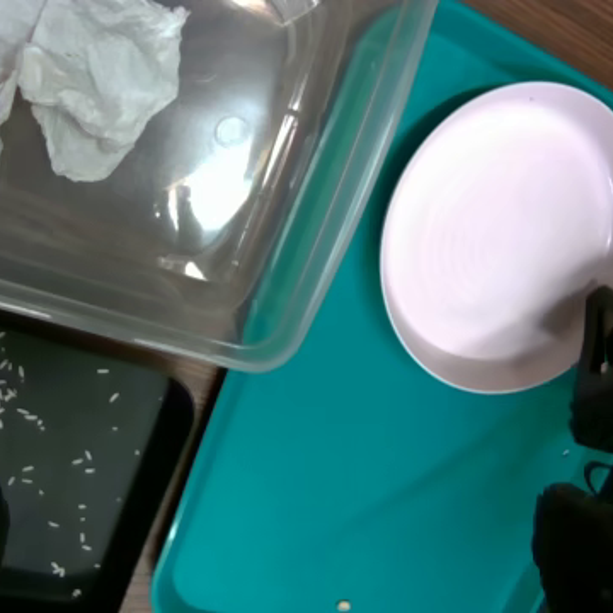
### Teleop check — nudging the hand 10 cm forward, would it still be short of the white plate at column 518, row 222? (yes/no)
yes

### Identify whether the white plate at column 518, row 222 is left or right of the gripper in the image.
right

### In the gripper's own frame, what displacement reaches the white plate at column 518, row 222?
right 15.5 cm, down 3.2 cm, forward 26.5 cm

